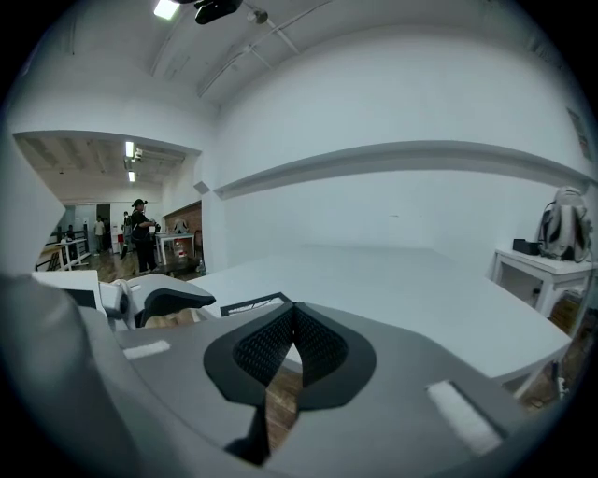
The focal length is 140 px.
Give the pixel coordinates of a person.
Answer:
(140,229)

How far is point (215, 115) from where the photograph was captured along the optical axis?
1661 millimetres

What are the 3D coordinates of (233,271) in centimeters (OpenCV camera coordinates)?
(-25.9, 14.2, 52.6)

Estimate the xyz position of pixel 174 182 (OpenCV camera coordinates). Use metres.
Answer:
(-3.566, -1.530, 3.165)

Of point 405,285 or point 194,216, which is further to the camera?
point 194,216

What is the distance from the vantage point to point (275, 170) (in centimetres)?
125.9

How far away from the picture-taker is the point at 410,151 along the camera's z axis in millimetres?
741

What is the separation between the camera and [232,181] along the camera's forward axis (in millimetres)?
1537

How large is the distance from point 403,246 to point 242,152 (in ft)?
5.87

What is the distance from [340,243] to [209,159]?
2115 millimetres

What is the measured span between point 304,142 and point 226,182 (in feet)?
3.67

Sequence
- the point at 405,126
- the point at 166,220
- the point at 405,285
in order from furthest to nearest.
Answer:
the point at 166,220 → the point at 405,126 → the point at 405,285

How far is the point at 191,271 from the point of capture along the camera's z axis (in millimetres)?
2186

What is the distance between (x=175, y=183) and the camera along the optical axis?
311.8 centimetres

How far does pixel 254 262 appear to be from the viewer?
2.124 ft

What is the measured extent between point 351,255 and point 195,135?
2461 millimetres

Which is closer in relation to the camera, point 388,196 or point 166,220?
point 388,196

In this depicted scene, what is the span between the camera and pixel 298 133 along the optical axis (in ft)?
3.39
